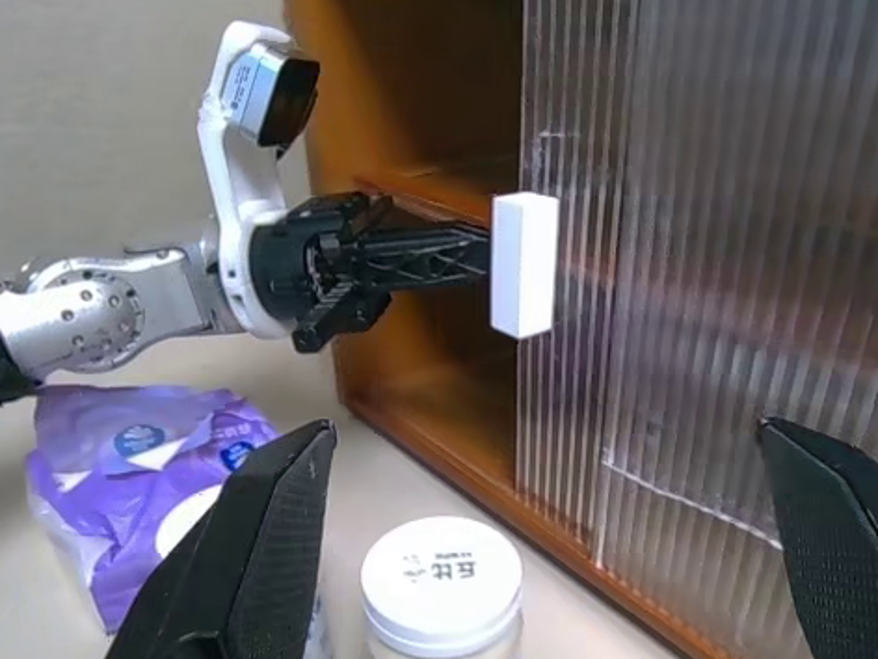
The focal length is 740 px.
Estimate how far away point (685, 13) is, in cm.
20.0
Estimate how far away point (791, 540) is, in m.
0.099
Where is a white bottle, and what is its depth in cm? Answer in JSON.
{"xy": [441, 579], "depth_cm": 21.9}
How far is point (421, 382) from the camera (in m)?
0.450
